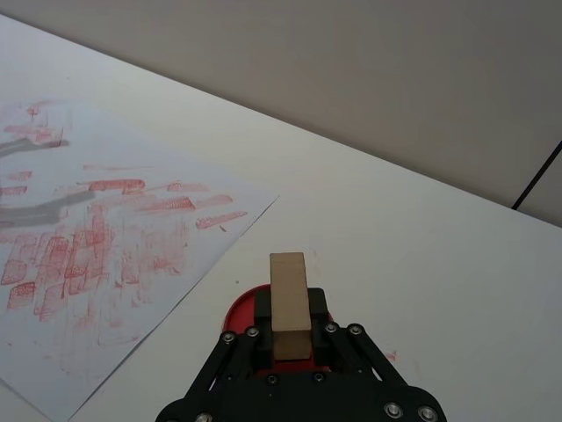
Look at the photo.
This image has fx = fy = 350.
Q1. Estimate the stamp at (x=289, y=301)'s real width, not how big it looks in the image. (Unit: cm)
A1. Something like 1.7 cm.

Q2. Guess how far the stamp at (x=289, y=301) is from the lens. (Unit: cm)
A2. 15.5 cm or so.

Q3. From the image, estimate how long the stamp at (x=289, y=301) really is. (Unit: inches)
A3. About 1.9 in.

